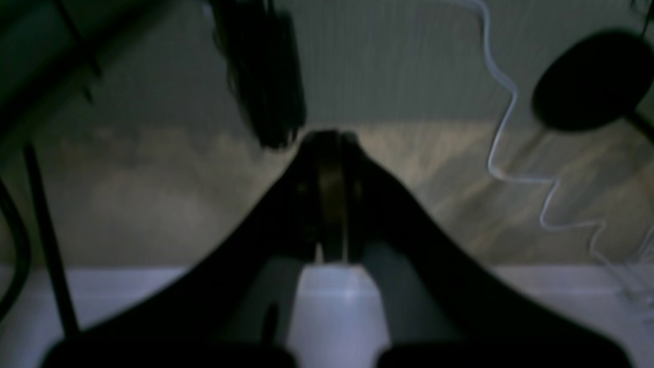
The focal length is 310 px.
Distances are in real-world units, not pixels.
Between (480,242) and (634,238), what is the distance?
0.543 metres

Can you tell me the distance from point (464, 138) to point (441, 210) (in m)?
0.254

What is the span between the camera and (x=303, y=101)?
0.668m

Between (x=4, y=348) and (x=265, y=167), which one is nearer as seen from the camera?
(x=265, y=167)

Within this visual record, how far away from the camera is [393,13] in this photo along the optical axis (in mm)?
545

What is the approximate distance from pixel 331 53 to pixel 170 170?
1.676ft

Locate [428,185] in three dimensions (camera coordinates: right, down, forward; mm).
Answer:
(277, 4, 838)

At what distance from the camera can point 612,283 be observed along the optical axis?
3.549 ft

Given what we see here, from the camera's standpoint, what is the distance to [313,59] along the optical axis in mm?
607

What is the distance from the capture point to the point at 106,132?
0.738 metres

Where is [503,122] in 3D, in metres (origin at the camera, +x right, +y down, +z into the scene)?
(0.410, -0.143, 0.700)

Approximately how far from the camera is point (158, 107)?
2.260 feet

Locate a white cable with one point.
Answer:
[504, 121]

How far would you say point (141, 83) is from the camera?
0.652 metres

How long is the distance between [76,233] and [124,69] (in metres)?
0.629

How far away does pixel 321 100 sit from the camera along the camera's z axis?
0.670 metres

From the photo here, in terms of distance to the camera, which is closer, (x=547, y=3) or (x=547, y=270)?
(x=547, y=3)

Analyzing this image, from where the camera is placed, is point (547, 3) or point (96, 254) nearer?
point (547, 3)
